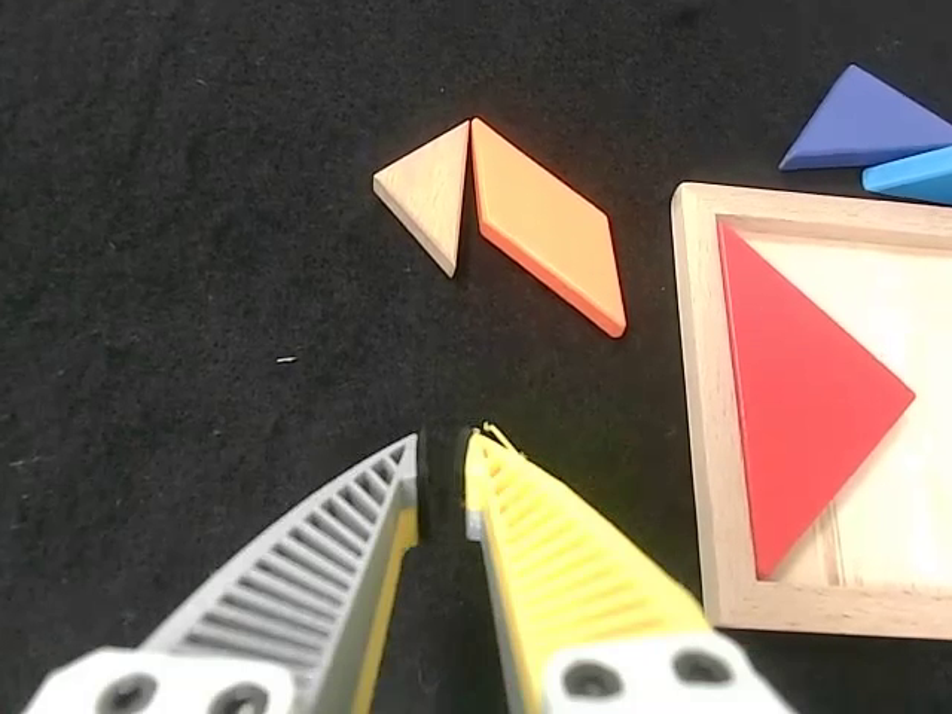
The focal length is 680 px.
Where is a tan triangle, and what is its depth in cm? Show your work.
Location: (427, 192)
Edges: (375, 192), (461, 198)
Span in the image = sqrt((461 - 375)**2 + (198 - 192)**2) = 86 px
Real span ~ 2.4 cm
Depth = focal length * real span / span in the image = 680 * 2.4 / 86 = 19.0 cm
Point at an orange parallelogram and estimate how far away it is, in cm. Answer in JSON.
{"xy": [549, 223], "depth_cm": 18.5}
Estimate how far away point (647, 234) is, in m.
0.196
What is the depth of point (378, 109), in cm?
20.3
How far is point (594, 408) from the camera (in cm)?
17.6
